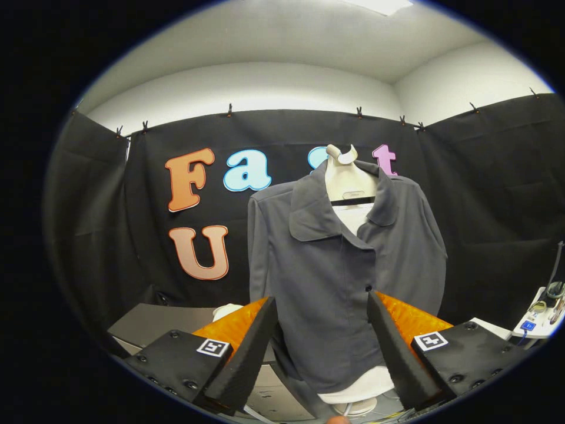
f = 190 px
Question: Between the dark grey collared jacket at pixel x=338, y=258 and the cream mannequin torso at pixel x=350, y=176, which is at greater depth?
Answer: The cream mannequin torso is further away.

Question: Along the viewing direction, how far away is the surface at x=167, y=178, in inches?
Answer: Roughly 35.0 inches from the viewpoint.

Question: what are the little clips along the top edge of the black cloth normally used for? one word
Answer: Fastening

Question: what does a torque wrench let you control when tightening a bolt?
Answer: How much torque is applied

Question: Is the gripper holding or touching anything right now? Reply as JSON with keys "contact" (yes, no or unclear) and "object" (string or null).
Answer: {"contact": "unclear", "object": null}

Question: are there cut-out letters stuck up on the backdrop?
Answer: Yes, there are.

